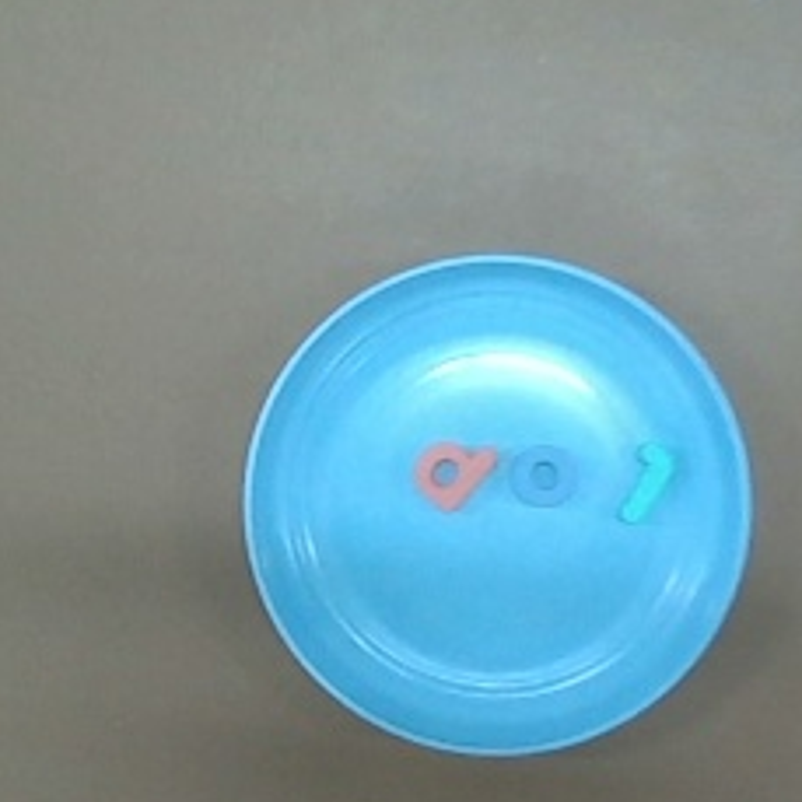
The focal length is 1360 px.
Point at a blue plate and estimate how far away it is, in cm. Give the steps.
Position in the image: (499, 474)
Edges: (246, 506), (751, 506)
Apparent span = 751 - 246 = 505 px
Real span ≈ 19.7 cm
Distance from the camera = focal length * real span / apparent span = 1360 * 19.7 / 505 = 53.1 cm
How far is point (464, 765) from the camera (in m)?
0.565
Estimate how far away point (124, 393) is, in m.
0.554
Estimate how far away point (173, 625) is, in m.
0.563
